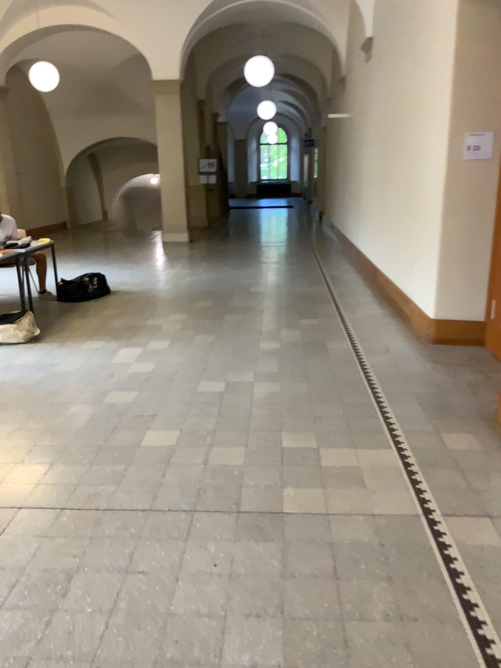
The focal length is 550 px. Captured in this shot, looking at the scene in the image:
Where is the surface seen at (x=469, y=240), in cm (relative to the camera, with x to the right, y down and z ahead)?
(182, -71, 455)

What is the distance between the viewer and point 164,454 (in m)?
2.99

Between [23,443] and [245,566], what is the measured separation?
1.61 meters

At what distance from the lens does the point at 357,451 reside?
2.98 metres

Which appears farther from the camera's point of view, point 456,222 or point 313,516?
point 456,222

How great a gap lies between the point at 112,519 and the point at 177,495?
32 centimetres

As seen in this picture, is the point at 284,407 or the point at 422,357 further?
the point at 422,357

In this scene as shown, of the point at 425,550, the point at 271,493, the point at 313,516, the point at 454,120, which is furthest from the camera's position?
the point at 454,120

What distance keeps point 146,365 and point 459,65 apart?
335 centimetres

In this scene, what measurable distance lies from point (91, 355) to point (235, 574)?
287 centimetres

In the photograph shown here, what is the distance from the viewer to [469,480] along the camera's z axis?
270 cm

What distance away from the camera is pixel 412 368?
4184 mm

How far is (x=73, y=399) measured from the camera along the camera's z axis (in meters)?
3.71

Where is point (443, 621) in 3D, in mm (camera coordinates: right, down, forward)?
(654, 991, 1858)

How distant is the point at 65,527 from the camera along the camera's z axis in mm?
2373

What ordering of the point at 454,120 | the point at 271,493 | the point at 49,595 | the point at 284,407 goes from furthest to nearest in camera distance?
1. the point at 454,120
2. the point at 284,407
3. the point at 271,493
4. the point at 49,595

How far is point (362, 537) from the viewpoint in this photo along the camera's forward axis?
2.29 meters

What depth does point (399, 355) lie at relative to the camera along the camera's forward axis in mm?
4449

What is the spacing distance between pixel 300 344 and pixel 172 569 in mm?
2847

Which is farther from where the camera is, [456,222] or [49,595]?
[456,222]

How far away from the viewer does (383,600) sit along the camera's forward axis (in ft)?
6.42

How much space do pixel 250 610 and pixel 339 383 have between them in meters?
2.17

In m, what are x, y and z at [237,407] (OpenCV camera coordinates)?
(-0.08, 0.52, 3.57)
